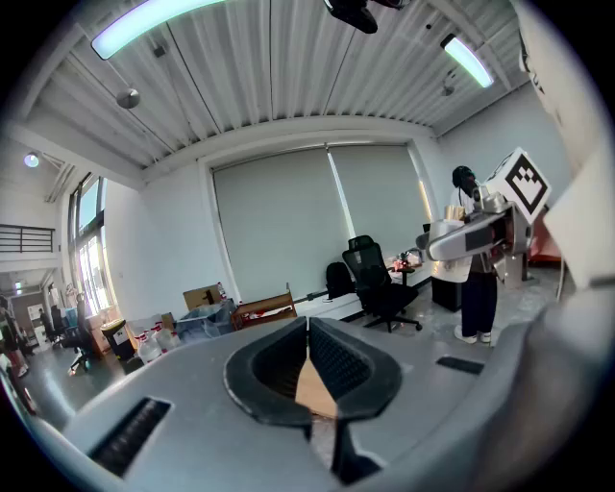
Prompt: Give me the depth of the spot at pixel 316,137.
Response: Roughly 187.1 cm.

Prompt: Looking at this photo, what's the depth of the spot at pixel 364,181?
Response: 216.2 cm from the camera.

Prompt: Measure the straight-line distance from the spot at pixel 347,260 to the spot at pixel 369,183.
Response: 136.8 cm

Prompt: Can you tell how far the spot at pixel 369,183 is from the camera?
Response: Its depth is about 217.4 cm.

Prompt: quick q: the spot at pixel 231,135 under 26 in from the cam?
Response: nope

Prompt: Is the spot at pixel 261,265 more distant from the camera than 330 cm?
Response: nope

